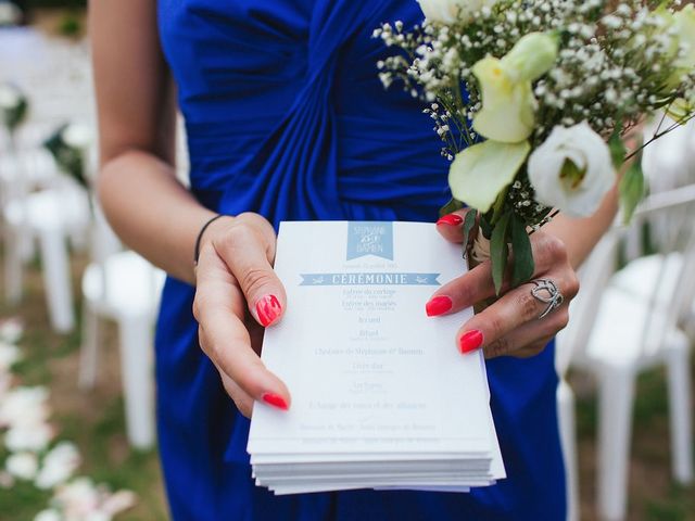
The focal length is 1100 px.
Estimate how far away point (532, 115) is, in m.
0.69
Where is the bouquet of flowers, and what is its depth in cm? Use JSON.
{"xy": [72, 150], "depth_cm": 242.4}
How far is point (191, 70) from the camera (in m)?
1.03
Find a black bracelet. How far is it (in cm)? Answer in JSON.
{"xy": [201, 237], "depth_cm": 94.6}
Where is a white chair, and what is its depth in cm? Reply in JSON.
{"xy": [133, 317], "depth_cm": 218.9}
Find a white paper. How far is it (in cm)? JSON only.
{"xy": [371, 360], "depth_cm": 77.9}
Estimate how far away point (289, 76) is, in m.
1.01
